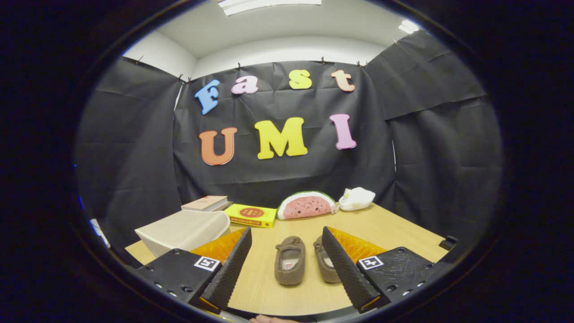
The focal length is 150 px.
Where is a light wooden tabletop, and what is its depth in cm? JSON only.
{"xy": [394, 229], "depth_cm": 40.1}
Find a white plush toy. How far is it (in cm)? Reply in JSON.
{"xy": [356, 198], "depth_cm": 66.7}
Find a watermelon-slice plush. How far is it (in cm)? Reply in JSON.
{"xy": [306, 206], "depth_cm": 67.9}
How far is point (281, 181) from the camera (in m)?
1.001
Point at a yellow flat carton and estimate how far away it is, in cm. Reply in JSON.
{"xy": [251, 215], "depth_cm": 62.8}
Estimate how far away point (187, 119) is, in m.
1.030
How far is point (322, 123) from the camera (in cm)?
103.3
